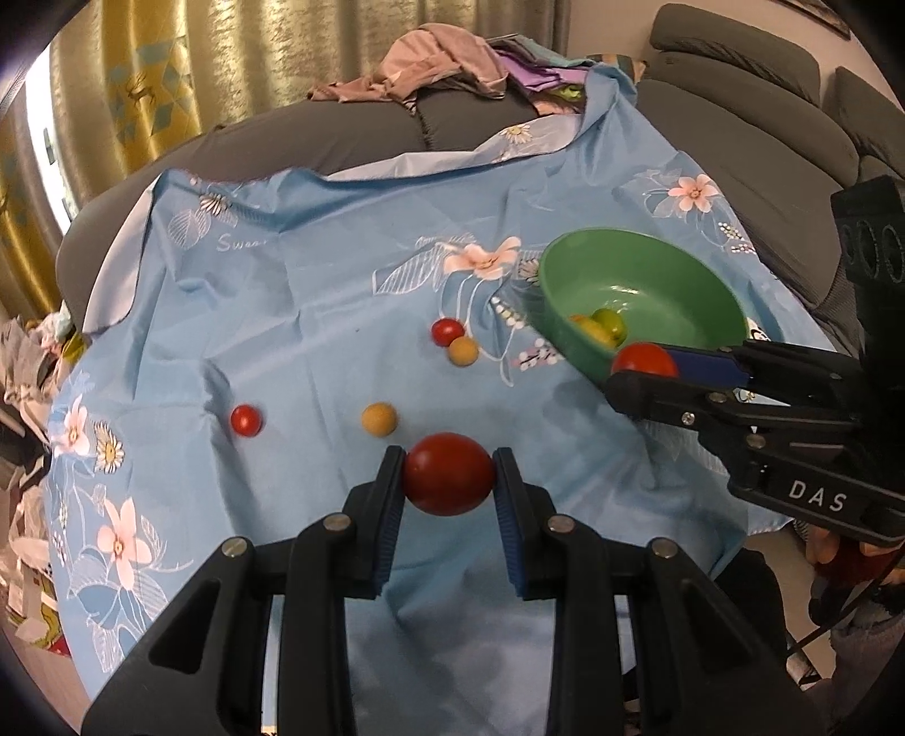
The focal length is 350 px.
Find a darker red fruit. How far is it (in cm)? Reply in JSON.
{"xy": [447, 471], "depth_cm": 10.1}
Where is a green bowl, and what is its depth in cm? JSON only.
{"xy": [667, 297], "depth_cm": 33.2}
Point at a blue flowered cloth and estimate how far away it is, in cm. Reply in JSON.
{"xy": [293, 295], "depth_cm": 34.7}
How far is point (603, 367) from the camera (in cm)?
23.0
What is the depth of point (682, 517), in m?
0.198
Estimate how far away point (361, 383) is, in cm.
29.4
